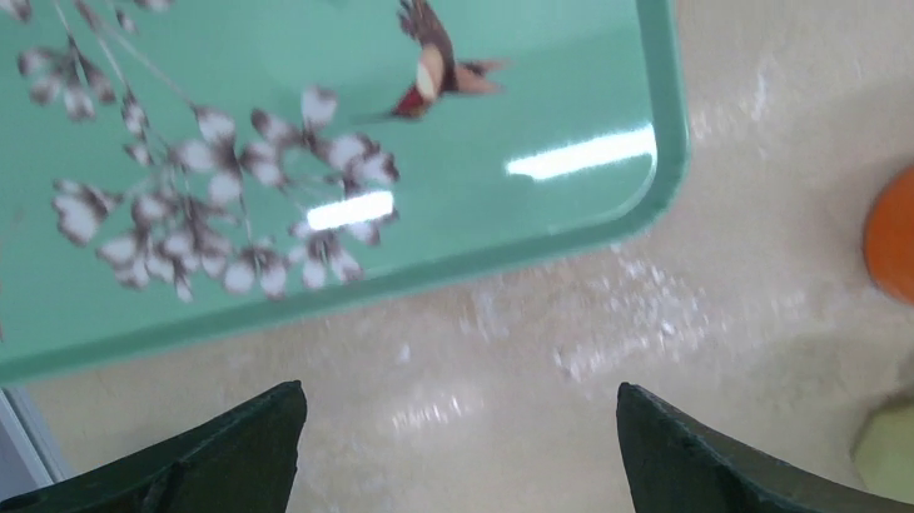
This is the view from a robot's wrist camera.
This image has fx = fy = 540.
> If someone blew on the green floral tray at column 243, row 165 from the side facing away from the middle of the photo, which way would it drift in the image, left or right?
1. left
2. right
2
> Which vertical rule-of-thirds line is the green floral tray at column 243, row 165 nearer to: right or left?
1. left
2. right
1
